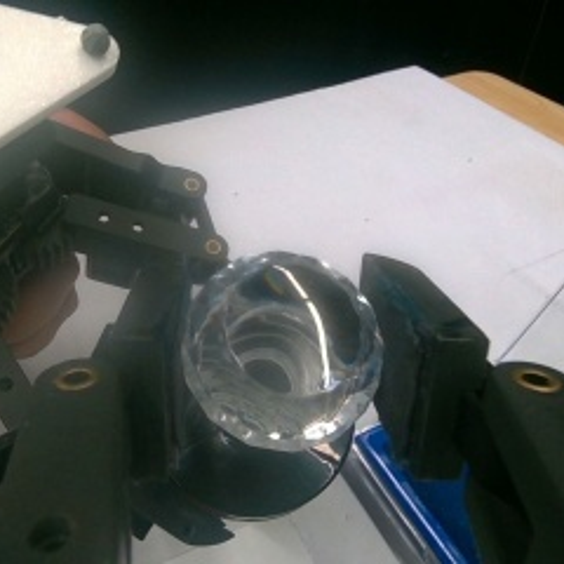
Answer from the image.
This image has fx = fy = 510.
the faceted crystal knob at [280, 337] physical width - 33 millimeters
